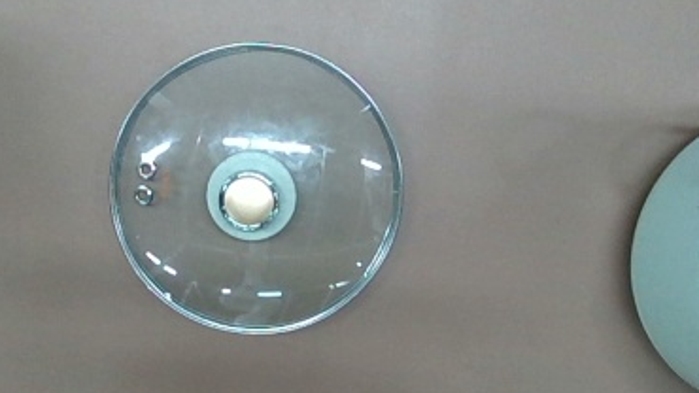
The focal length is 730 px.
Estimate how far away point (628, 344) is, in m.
0.608
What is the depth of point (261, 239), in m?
0.603
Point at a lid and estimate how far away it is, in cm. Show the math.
Pixel: (257, 172)
Edges: (112, 188), (401, 188)
Size in the image = 401 − 112 = 289 px
Real size ≈ 23.8 cm
Distance from the camera = focal length × real size ÷ size in the image = 730 × 23.8 ÷ 289 = 60.1 cm
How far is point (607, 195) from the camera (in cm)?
59.4
